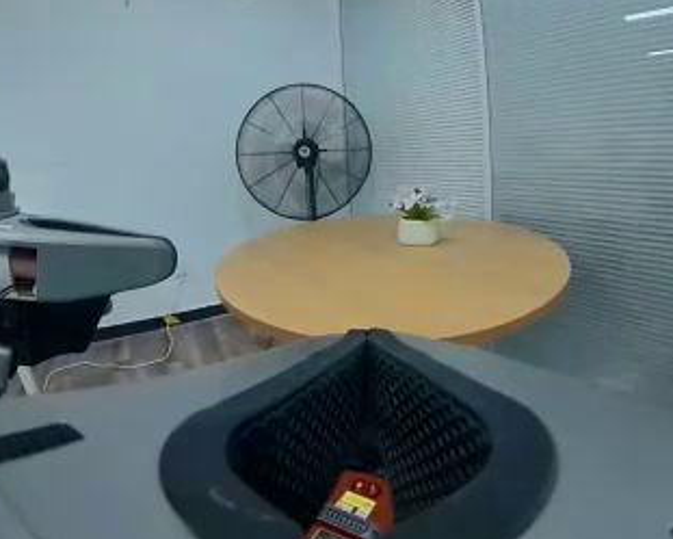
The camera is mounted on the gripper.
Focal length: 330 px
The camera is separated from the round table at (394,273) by 0.79 metres.
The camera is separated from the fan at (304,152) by 1.78 metres.
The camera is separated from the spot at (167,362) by 1.74 metres.
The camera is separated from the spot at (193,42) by 1.58 metres.
